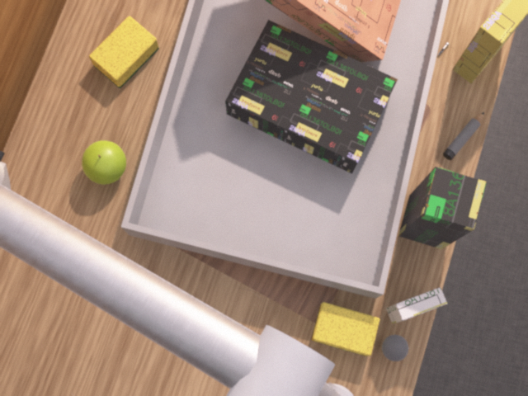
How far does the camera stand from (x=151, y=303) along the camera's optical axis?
0.60 meters

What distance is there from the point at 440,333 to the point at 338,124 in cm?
84.6

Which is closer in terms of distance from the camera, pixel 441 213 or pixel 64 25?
pixel 441 213

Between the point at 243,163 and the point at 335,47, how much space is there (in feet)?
0.79

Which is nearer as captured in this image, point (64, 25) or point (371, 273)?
point (371, 273)

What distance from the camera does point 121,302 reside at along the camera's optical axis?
0.61 m

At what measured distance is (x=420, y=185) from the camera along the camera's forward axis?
1148mm

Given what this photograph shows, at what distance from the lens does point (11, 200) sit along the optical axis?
0.66 meters

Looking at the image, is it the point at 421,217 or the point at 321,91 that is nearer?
the point at 421,217

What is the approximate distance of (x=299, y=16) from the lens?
46.29 inches

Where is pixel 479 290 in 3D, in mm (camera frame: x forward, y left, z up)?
(1867, -522, -225)

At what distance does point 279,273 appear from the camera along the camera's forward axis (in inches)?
47.44

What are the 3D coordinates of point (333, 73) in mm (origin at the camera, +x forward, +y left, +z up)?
(1207, -109, 194)

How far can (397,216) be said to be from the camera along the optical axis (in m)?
1.15

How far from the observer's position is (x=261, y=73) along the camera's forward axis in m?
1.21

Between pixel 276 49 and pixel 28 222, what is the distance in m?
0.66

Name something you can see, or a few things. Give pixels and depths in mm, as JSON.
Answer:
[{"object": "sponge", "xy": [124, 52], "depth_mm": 1242}]

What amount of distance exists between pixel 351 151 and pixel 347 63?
142mm
